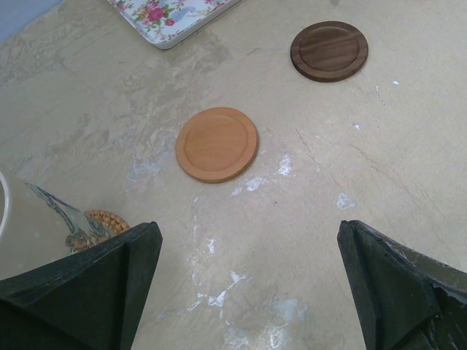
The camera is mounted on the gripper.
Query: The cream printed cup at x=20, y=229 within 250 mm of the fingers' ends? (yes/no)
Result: yes
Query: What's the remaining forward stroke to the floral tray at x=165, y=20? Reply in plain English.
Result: About 366 mm along the axis.
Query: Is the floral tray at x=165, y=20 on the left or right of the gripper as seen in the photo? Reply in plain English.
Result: Left, judging by the image.
